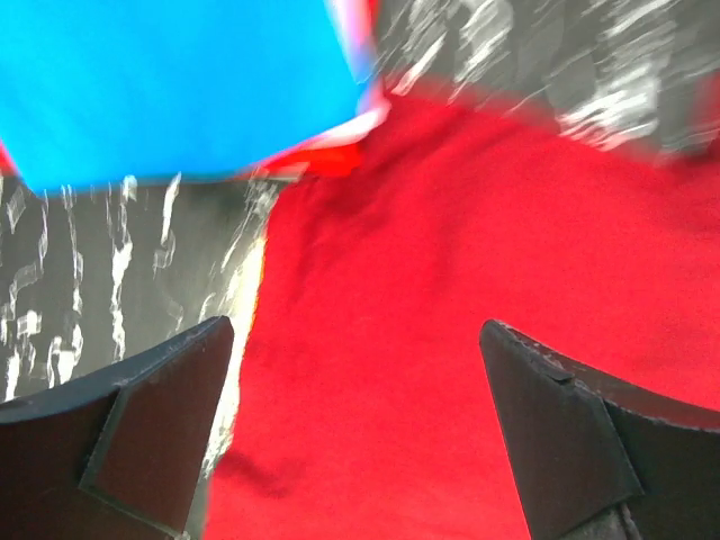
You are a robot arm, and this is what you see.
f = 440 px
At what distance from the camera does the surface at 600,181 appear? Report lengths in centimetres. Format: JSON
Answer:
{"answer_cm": 39.7}
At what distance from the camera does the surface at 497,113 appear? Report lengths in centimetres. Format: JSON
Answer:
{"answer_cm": 38.6}
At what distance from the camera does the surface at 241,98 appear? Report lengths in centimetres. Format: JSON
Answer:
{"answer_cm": 24.9}
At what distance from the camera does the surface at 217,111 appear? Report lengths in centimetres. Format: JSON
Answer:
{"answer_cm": 25.0}
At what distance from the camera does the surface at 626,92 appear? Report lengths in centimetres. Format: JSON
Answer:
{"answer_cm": 38.8}
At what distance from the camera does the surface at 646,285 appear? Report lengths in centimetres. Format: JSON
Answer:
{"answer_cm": 41.0}
